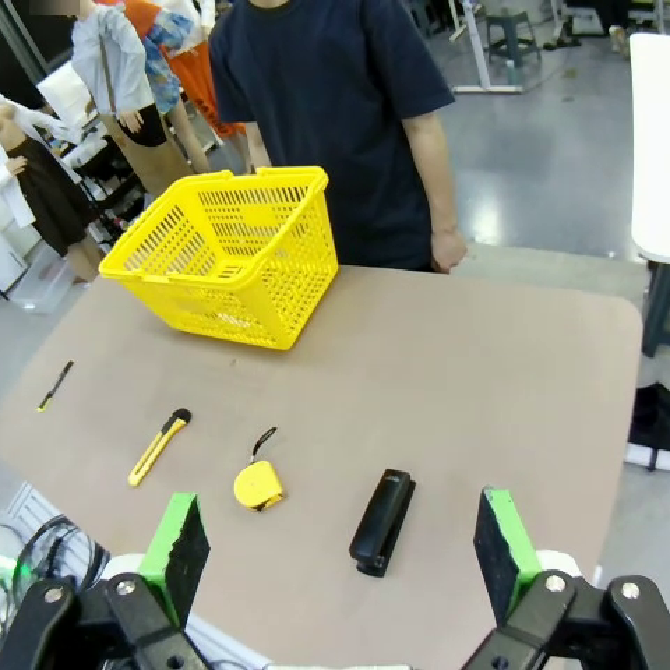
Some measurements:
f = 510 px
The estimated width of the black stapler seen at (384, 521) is 43 mm.
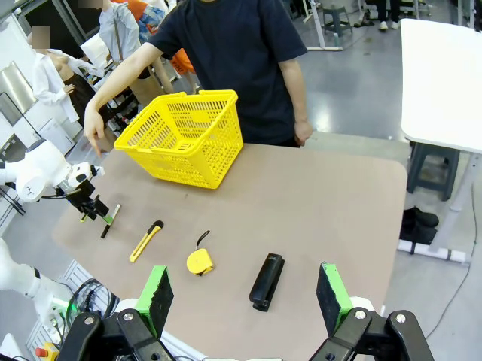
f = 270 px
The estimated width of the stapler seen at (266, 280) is 43 mm.
